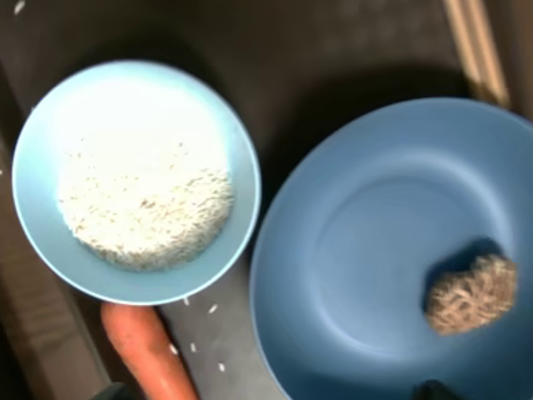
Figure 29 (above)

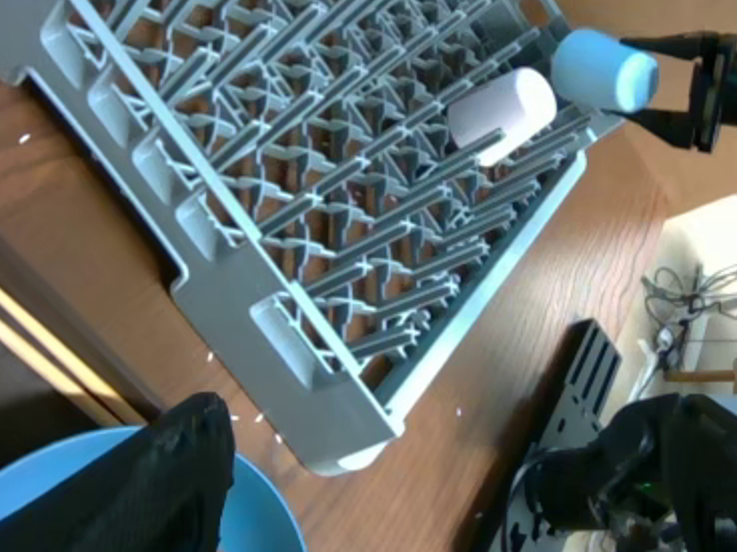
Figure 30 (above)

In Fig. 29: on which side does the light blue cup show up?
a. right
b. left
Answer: b
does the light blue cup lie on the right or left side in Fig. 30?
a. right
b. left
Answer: a
